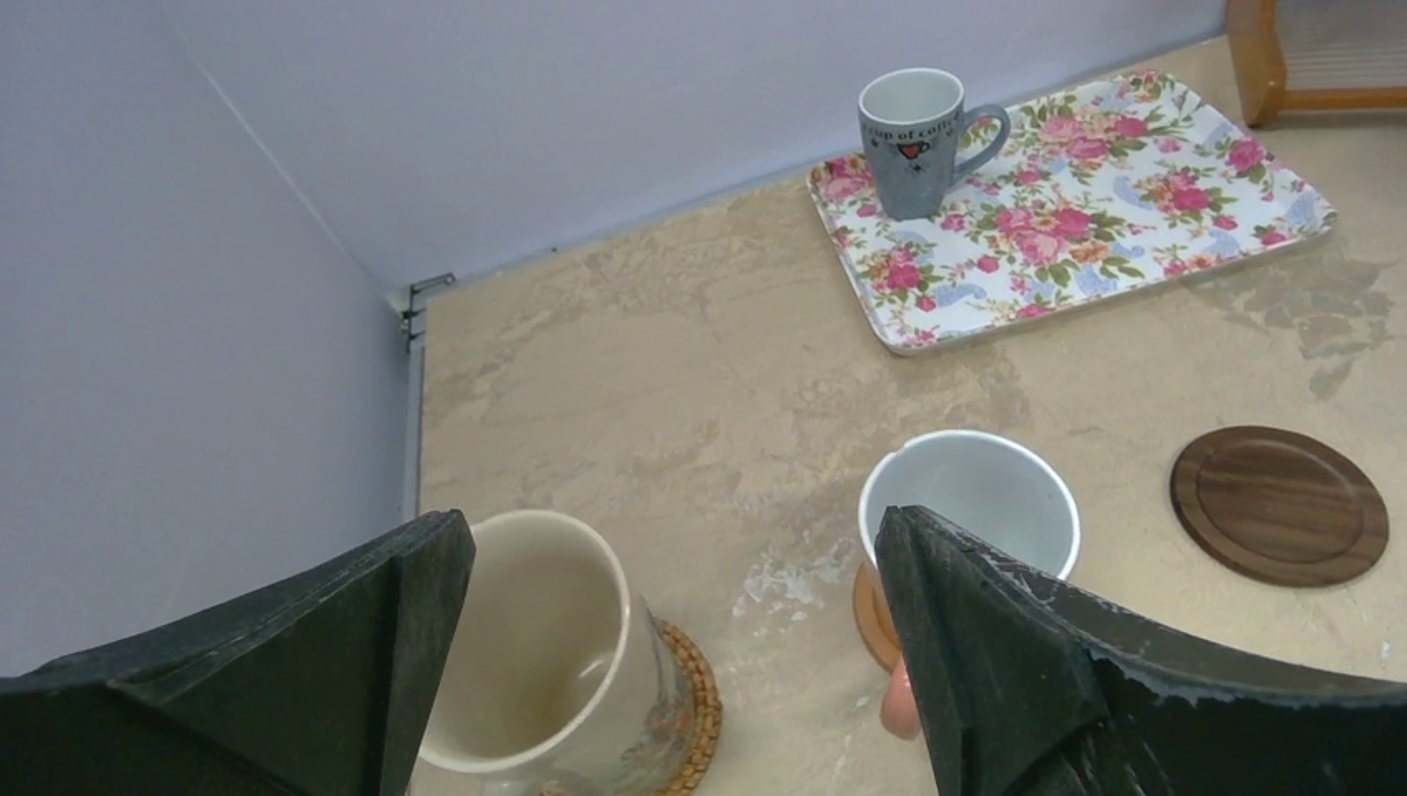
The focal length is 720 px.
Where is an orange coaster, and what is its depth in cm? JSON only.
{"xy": [871, 637], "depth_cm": 35.4}
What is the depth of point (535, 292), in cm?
58.2
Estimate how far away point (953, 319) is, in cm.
46.8
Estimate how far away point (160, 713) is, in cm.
6.6
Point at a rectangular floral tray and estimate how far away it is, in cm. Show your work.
Position in the image: (1130, 194)
Opposite edges: (844, 264), (1260, 144)
Span in the image = √((1260 - 844)² + (264 - 144)²) = 433 px
True span ≈ 29.6 cm
Distance from the camera = focal length × true span / span in the image = 720 × 29.6 / 433 = 49.2 cm
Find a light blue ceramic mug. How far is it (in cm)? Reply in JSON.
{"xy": [916, 123], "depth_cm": 45.7}
